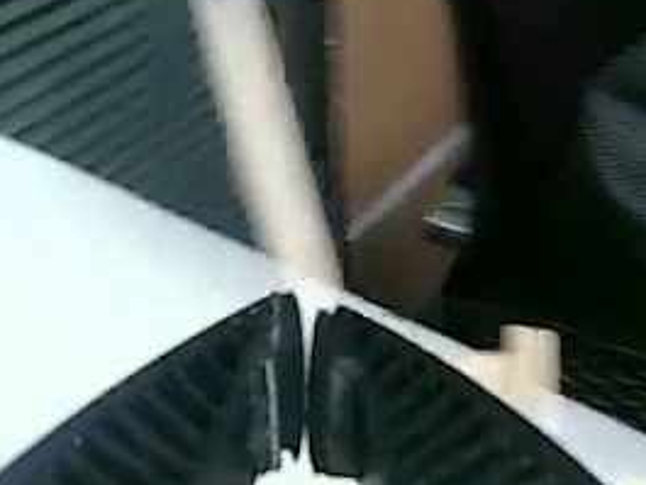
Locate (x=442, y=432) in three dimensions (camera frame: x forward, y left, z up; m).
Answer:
(0.110, -0.012, -0.018)

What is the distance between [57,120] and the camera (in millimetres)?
792

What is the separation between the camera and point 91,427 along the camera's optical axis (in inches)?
4.32

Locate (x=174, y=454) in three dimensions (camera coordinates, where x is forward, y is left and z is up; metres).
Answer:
(0.106, 0.014, -0.020)

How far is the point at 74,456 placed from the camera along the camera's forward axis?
0.105 meters

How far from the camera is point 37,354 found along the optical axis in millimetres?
471

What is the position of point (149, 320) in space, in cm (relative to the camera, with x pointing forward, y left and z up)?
(48.1, 7.4, -3.3)

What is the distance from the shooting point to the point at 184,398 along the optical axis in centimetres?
11.5

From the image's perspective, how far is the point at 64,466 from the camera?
0.104m

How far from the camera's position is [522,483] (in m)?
0.103

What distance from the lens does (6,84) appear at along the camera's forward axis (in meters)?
0.743

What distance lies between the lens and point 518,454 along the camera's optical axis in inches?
4.19
